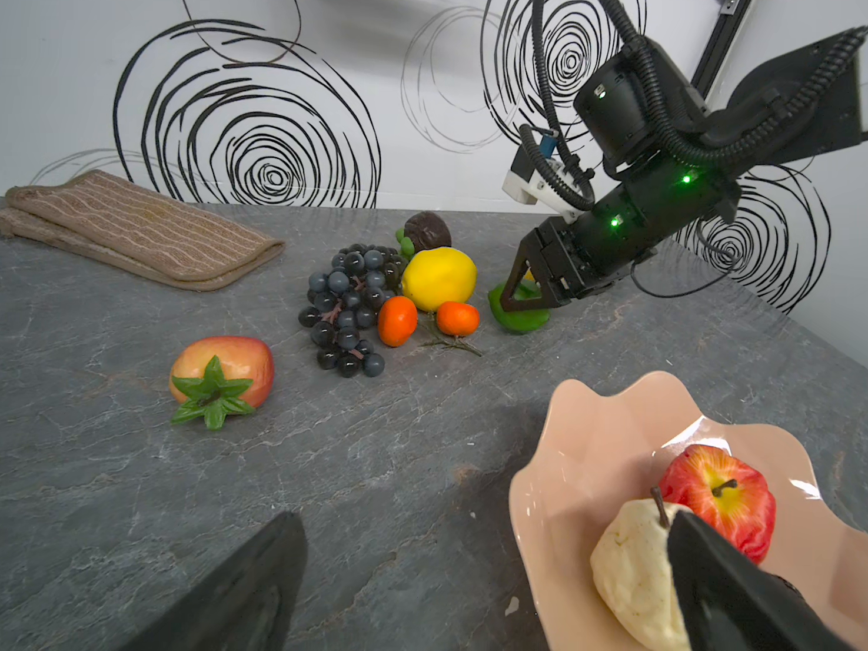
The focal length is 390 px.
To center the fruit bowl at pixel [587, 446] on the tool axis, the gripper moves 76 millimetres to the right and 131 millimetres down.
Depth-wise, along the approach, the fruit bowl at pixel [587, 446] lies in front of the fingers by 154 millimetres.
